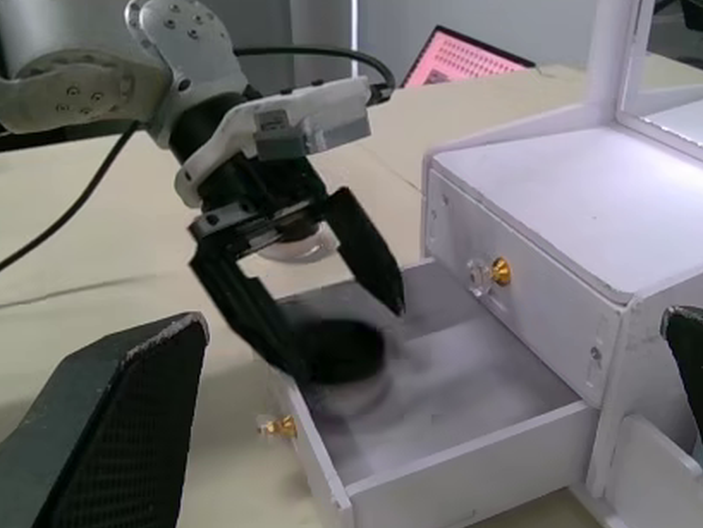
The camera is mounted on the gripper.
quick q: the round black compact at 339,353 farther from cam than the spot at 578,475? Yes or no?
yes
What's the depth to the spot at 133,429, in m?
around 0.074 meters
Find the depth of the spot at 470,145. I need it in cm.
around 36.0 centimeters
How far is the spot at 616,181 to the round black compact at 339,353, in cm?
around 16.0 centimeters
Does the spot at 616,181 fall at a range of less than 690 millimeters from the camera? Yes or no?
yes
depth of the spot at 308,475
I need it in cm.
around 30.4 centimeters
